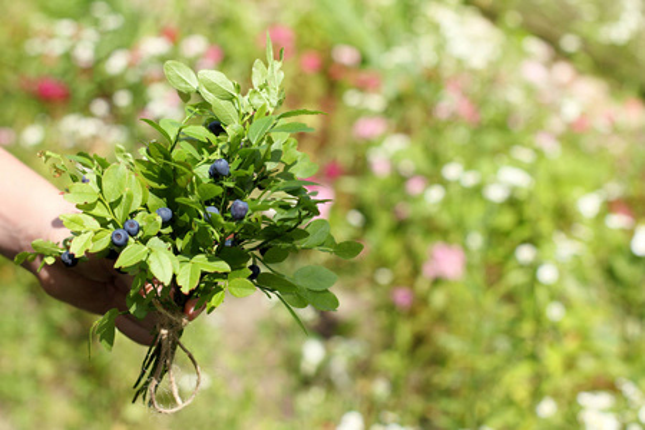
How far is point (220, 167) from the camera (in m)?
0.811
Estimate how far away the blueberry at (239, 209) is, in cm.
80.4
